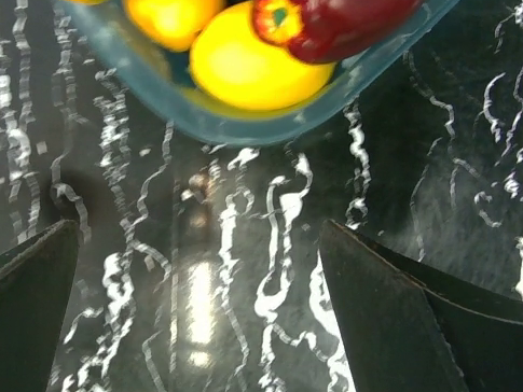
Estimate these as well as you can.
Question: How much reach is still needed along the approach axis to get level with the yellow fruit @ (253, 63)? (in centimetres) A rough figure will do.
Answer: 12 centimetres

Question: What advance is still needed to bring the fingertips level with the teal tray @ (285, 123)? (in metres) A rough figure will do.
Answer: 0.08 metres

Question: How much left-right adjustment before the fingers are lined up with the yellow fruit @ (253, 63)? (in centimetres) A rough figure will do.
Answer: right: 3 centimetres

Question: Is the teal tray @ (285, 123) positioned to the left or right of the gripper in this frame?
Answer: right

